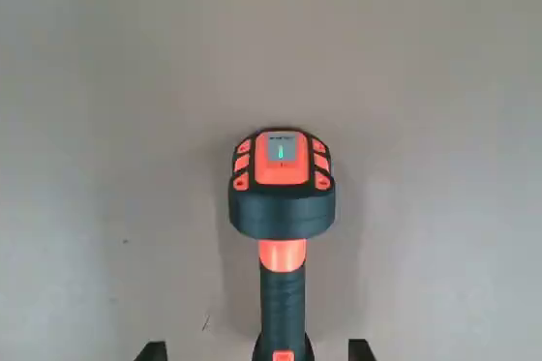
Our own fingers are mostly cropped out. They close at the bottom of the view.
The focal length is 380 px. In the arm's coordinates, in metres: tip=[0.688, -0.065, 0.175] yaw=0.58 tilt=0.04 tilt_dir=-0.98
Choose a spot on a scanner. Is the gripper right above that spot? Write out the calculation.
Scanner: pixel (281, 262)
Going straight down, the gripper lands at: (268, 278)
Gap right in the image ≈ 0.009 m
Gap up in the image ≈ 0.012 m
Image right, in the arm's axes = (cos(yaw), sin(yaw)) = (cos(0.58), sin(0.58)) = (0.836, 0.548)
Image up, in the arm's axes = (-sin(yaw), cos(yaw)) = (-0.548, 0.836)
Move = gap right × image right + gap up × image up = 0.009 × (0.836, 0.548) + 0.012 × (-0.548, 0.836) = (0.001, 0.015) m
Goal = tip + move = (0.688, -0.065) + (0.001, 0.015) = (0.689, -0.050) m
Length of the move = √(0.001² + 0.015²) = 0.015 m
Lined up (within 0.02 m)? 0.015 < 0.02, so yes
